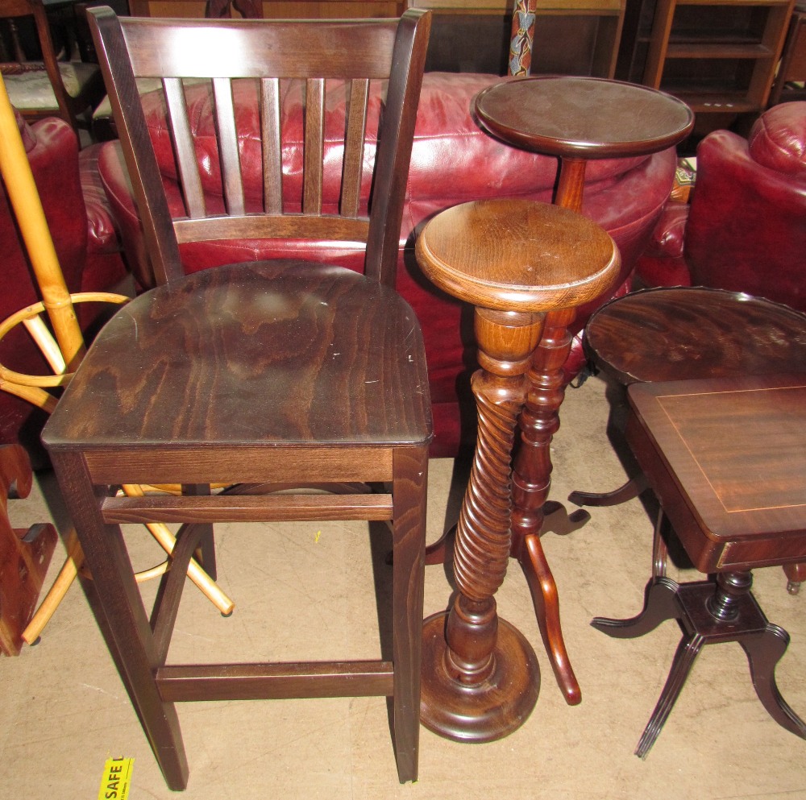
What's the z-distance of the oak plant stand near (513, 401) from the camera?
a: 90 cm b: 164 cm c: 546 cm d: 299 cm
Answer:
b
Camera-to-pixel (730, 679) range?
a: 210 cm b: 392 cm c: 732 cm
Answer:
a
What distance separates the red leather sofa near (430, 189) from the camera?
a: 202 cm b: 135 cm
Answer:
a
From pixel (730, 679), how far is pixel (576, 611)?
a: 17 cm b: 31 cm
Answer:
b
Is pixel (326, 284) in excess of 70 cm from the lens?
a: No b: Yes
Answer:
b
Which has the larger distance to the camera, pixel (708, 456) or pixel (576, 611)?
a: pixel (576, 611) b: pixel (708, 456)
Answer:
a
